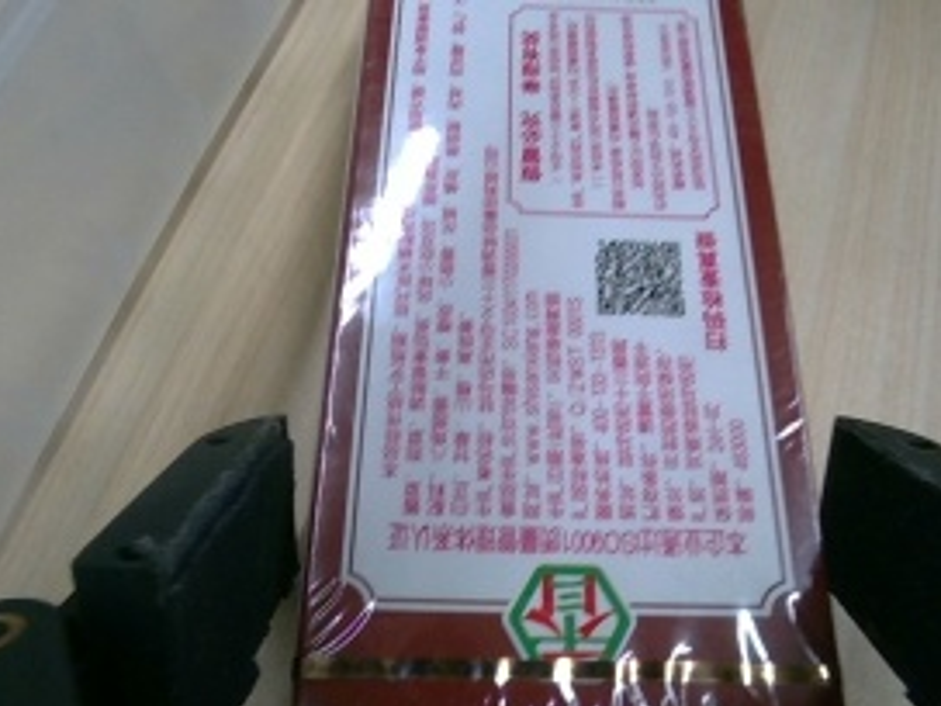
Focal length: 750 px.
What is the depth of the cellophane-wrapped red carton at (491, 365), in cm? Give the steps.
True size ≈ 5.7 cm
Edge pixels: (326, 365), (793, 365)
Size in the image = 793 − 326 = 467 px
Distance = focal length × true size ÷ size in the image = 750 × 5.7 ÷ 467 = 9.2 cm
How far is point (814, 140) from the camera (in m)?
0.139
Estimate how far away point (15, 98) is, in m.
0.078
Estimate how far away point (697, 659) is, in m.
0.081
